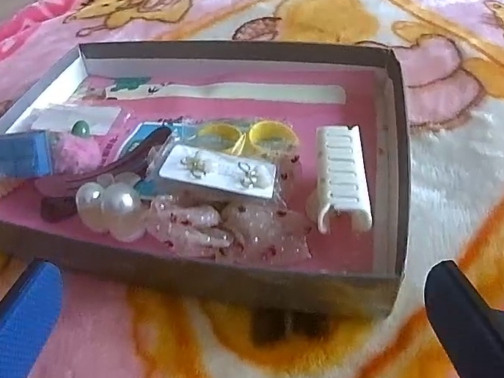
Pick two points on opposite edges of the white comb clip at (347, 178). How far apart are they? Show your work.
True size ≈ 2.8 cm
Opposite edges: (317, 180), (366, 177)
Size in the image = √((366 − 317)² + (180 − 177)²) = 49 px
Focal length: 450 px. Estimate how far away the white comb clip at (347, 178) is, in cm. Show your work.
Depth = focal length × true size ÷ size in the image = 450 × 2.8 ÷ 49 = 25.7 cm
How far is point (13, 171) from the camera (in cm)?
28.2
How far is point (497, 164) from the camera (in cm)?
28.5
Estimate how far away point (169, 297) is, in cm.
24.0
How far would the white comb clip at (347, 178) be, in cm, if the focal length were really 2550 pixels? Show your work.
Depth = focal length × true size ÷ size in the image = 2550 × 2.8 ÷ 49 = 145.7 cm
